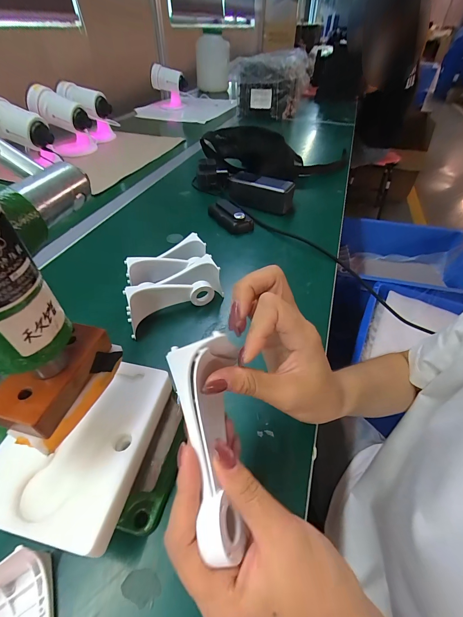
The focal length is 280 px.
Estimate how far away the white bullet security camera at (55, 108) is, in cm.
78.6
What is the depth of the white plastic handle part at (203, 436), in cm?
16.0
